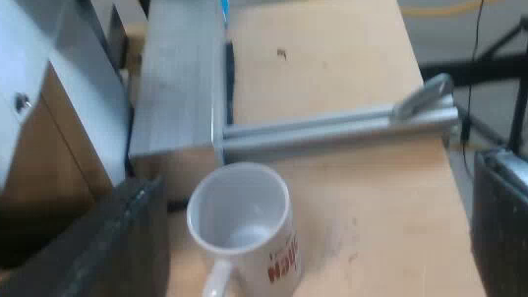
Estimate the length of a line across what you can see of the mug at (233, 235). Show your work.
Real span ≈ 7.4 cm
Edges: (196, 242), (292, 224)
Span in the image = √((292 - 196)² + (242 - 224)²) = 98 px
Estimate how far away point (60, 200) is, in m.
0.508
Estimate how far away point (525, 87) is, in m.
1.300
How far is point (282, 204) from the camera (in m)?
0.480
